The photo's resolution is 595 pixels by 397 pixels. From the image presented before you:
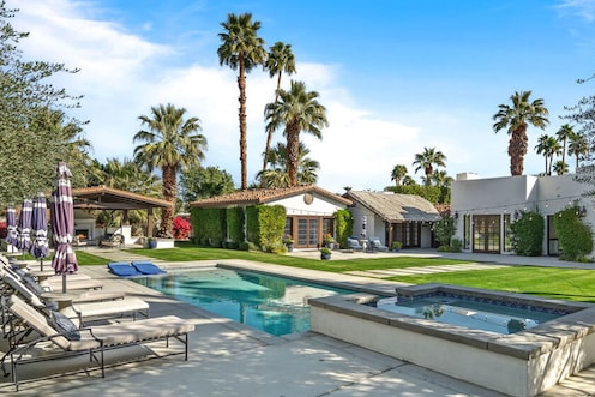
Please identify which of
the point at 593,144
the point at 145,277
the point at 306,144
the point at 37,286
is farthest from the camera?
the point at 306,144

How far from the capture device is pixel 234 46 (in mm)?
35387

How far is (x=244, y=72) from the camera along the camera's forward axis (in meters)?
36.4

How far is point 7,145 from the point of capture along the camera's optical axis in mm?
6386

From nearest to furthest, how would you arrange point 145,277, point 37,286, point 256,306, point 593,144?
point 593,144 → point 37,286 → point 256,306 → point 145,277

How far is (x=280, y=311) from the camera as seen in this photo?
38.2ft

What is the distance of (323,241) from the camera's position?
100ft

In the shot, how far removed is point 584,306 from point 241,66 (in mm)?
32279

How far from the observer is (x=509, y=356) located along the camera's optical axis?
17.6ft

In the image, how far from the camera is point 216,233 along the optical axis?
31.4 metres

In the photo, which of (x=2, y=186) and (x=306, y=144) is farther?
(x=306, y=144)

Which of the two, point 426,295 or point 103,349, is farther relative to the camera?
point 426,295

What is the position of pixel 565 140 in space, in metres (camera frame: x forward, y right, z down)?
(48.49, 29.81, -6.40)

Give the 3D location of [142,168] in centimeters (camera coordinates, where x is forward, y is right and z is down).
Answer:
(3529, -1208, -233)

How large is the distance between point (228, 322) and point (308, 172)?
37.9 metres

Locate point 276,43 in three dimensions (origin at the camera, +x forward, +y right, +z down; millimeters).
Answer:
(38291, -1750, -13174)

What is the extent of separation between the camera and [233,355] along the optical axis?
273 inches

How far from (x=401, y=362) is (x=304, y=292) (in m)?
7.92

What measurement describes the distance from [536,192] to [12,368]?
27534 mm

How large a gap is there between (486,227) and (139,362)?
26.1 m

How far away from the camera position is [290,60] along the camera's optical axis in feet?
126

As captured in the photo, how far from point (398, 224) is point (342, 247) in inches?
202

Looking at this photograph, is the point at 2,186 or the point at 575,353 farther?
the point at 2,186
